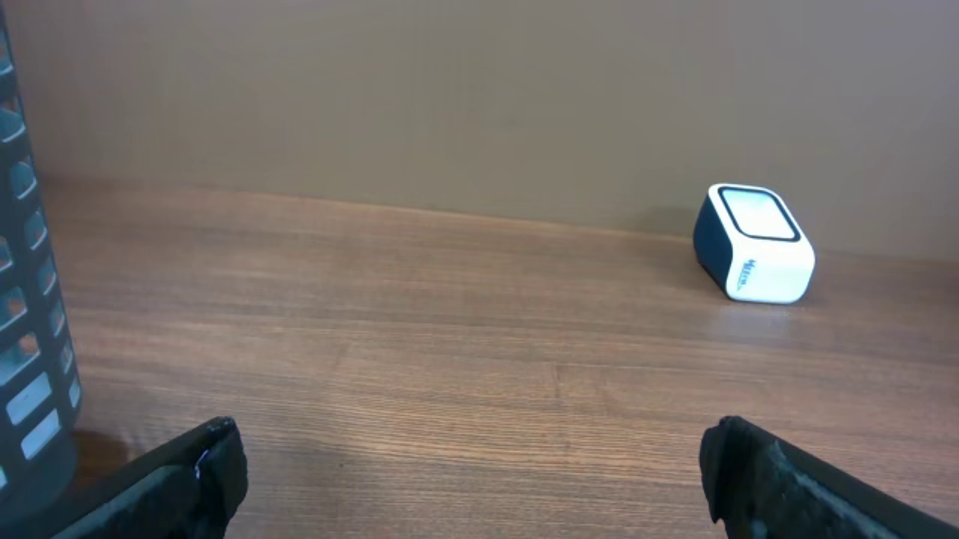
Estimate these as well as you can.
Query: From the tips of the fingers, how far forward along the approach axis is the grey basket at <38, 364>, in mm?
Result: 94
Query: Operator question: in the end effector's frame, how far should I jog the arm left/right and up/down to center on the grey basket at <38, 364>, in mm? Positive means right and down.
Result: -186, 53
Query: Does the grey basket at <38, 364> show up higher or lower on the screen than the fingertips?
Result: higher
